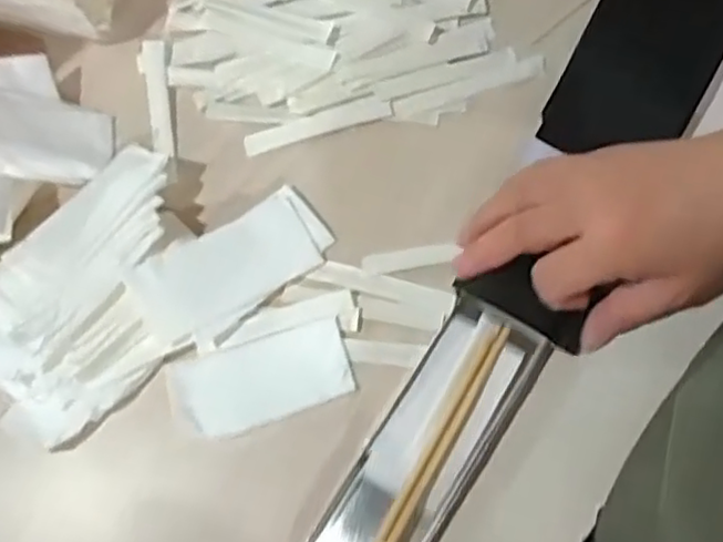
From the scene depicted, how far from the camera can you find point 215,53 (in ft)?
1.457

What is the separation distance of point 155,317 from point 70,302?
43 millimetres

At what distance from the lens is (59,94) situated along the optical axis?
0.448 m

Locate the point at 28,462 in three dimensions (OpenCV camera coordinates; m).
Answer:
(-0.179, 0.103, 0.404)

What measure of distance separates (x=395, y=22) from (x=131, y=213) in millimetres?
195

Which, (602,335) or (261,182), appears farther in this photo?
(261,182)

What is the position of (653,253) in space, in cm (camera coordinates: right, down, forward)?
(14.1, -0.9, 33.3)

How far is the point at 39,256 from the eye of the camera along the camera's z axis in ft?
1.296

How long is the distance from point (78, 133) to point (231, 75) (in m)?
0.096

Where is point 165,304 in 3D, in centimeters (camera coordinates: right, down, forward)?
(-10.4, 1.7, 39.0)

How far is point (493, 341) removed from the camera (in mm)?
389

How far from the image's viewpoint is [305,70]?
43.3cm

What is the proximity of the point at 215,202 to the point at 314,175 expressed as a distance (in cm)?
6.1

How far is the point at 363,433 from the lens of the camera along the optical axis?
39.1 cm

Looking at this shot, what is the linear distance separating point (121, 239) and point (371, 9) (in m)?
0.202

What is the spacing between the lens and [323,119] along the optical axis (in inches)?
16.94

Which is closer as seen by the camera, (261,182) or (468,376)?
(468,376)

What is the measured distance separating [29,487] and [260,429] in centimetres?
12.6

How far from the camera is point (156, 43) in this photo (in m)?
0.446

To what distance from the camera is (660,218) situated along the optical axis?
0.332m
